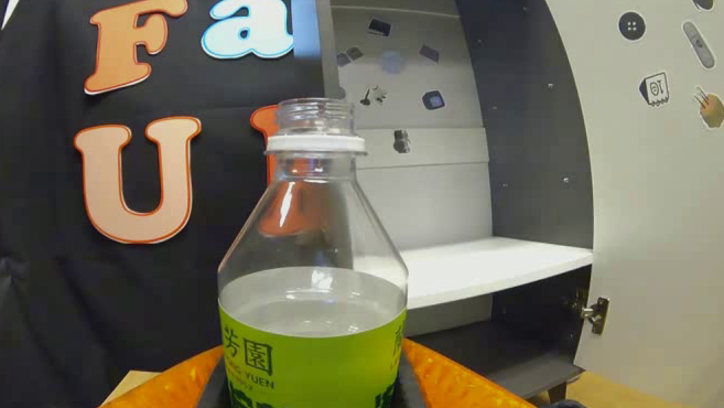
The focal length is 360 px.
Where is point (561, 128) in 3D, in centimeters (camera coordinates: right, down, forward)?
(31.7, -12.6, 47.8)

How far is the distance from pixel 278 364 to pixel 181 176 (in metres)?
0.696

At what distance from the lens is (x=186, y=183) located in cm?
68.0

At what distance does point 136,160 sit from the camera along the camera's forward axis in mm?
648

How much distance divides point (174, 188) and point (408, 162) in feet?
1.598

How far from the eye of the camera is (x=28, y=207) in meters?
0.561

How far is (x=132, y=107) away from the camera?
63.8 centimetres

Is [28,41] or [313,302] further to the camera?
[28,41]

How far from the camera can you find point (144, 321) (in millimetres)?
695

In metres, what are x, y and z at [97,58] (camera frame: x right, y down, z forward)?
(-0.627, -0.397, 0.605)

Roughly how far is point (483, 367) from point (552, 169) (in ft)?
1.214

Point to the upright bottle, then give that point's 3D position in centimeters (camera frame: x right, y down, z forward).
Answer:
(312, 313), at (-1.3, 3.5, 9.3)

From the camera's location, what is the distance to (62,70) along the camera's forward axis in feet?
1.901

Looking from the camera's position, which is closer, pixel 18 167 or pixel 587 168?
pixel 587 168

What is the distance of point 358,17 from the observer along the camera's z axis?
640mm

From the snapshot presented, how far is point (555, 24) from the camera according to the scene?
0.423 m

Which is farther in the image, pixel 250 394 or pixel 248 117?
pixel 248 117

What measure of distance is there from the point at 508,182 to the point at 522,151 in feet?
0.256
